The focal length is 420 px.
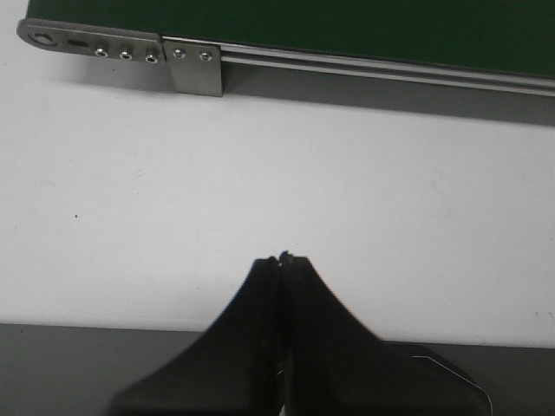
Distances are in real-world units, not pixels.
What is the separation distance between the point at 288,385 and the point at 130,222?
0.216 meters

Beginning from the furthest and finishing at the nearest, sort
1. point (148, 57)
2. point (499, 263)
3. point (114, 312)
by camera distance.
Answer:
1. point (499, 263)
2. point (114, 312)
3. point (148, 57)

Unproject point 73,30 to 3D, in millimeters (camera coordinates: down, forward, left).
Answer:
(-89, 242, 116)

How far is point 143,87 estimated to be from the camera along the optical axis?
314mm

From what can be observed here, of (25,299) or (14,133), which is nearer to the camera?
(25,299)

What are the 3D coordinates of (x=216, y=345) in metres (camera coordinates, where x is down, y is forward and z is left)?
(0.027, 0.074, 0.011)

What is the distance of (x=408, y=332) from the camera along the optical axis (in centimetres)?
29.5

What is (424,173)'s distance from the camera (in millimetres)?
321

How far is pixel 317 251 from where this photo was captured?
0.300 m

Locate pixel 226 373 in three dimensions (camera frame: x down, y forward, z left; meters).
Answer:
(0.028, 0.064, 0.008)

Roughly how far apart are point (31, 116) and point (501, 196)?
0.347m

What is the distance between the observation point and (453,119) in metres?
0.333

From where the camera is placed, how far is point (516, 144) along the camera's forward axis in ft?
1.096

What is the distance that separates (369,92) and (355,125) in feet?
0.099

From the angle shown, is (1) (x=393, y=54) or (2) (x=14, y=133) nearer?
(1) (x=393, y=54)

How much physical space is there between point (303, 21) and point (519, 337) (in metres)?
0.262

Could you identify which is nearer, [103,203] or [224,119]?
[103,203]

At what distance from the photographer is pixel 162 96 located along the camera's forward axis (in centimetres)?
31.4

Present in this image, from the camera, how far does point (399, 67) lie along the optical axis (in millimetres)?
261

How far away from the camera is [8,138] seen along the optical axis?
296 millimetres

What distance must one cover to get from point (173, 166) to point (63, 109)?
0.286 feet

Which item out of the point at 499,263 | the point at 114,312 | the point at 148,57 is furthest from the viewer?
the point at 499,263

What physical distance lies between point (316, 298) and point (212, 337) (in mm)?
27
